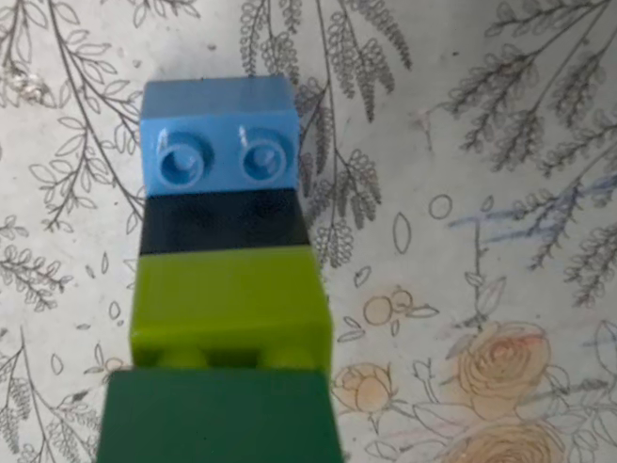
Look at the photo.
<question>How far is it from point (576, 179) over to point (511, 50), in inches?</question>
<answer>About 1.5 inches apart.</answer>
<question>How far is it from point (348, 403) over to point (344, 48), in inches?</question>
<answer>About 3.9 inches apart.</answer>
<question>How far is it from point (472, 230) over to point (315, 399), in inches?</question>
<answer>About 3.6 inches apart.</answer>
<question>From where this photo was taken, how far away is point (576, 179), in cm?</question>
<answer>I'd say 16.7 centimeters.</answer>
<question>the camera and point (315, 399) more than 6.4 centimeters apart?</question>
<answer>Yes.</answer>
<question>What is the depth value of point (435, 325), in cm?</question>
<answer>About 18.4 centimeters.</answer>
